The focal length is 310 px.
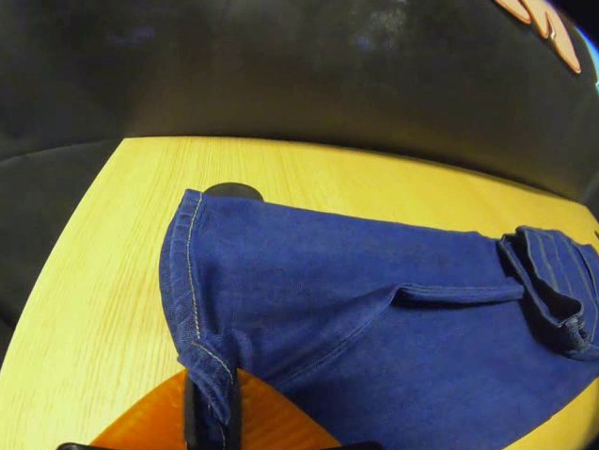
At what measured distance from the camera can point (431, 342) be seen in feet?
0.554

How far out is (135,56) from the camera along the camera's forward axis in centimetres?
21.9

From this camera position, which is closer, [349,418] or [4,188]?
[349,418]

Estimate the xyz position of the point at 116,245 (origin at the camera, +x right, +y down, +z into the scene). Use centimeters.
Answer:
(-12.8, 1.5, 18.2)

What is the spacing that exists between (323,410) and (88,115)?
367 millimetres

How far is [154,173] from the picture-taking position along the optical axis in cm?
25.6

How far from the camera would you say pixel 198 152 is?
0.975ft

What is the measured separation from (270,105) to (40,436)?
36.5 cm

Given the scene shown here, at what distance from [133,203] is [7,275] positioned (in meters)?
0.357

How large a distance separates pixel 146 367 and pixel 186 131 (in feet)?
0.935

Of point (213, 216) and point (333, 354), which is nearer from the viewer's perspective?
point (333, 354)

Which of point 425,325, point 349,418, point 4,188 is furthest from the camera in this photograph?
point 4,188

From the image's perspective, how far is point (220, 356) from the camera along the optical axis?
12.7 cm

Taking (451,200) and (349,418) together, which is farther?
(451,200)

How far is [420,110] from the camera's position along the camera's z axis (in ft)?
1.055

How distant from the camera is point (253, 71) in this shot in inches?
10.38

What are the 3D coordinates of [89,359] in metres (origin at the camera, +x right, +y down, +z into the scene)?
(-0.107, 0.081, 0.115)

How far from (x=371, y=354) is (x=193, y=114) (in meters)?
0.301

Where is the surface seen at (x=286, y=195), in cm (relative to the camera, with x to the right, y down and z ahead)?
(-1.1, -3.0, 26.7)

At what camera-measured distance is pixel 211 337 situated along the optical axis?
13.6 centimetres

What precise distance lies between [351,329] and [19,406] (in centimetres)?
19.5

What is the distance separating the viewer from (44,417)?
0.078 m

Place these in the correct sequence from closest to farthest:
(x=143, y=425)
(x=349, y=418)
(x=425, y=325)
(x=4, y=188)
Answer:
(x=143, y=425)
(x=349, y=418)
(x=425, y=325)
(x=4, y=188)
